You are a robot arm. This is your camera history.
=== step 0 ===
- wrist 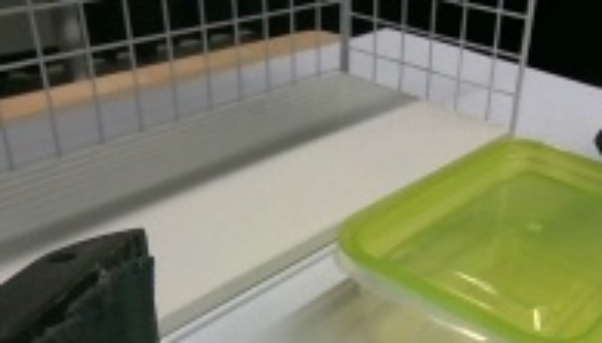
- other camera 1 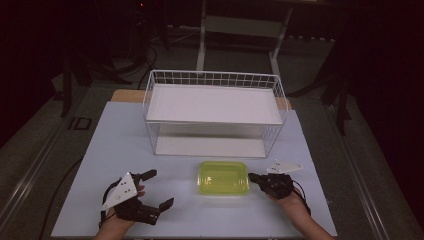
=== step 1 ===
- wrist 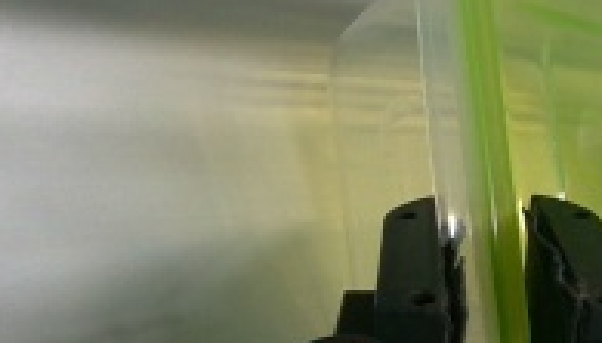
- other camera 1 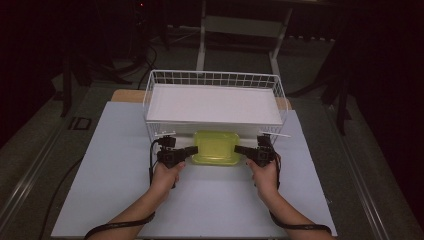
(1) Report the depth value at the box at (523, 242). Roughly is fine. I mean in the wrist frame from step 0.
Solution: About 272 millimeters
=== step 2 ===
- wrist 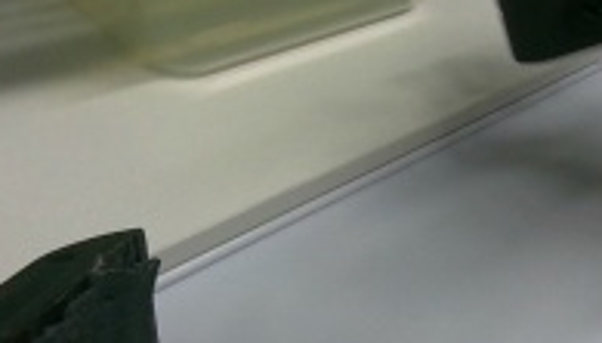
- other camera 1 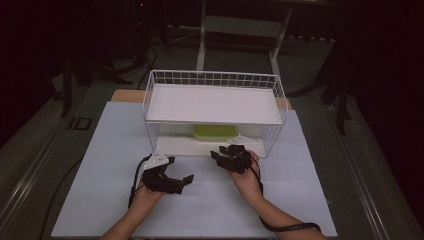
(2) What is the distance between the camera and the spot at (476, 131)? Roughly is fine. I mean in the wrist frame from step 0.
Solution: About 441 millimeters
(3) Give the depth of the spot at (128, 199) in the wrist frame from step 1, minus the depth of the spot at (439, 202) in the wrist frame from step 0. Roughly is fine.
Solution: -165 millimeters
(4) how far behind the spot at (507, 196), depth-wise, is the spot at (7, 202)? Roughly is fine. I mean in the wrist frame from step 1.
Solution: About 26 millimeters
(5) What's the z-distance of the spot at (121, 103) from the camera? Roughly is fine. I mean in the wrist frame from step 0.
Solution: About 483 millimeters
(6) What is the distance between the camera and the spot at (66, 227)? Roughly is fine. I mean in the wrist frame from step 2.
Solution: About 179 millimeters
